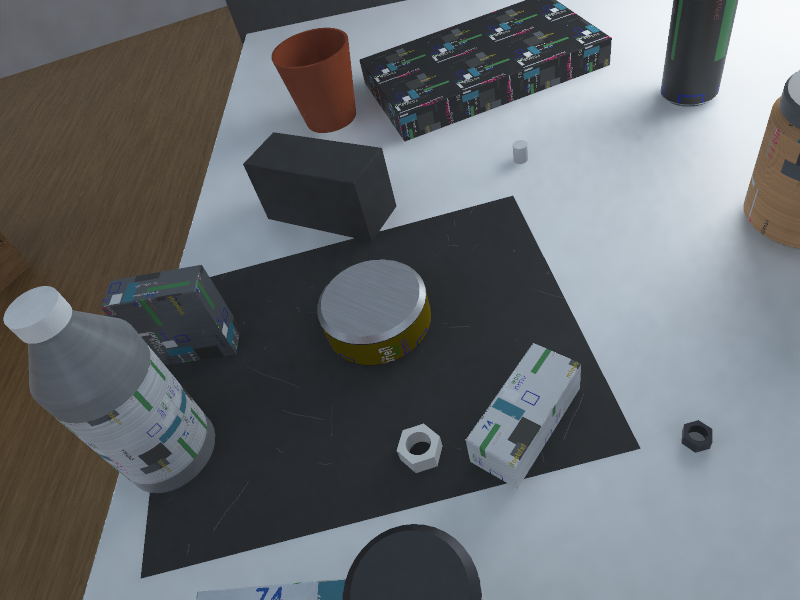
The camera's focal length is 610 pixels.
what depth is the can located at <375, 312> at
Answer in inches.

17.8 inches.

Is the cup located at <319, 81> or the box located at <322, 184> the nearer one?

The box.

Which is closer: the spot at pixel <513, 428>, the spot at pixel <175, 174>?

The spot at pixel <513, 428>.

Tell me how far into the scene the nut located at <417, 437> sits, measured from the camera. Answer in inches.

16.2 inches.

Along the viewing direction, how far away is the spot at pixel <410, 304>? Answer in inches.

17.8 inches.

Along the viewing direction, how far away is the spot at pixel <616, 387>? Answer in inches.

16.4 inches.

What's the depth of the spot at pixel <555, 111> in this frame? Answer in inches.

25.1 inches.

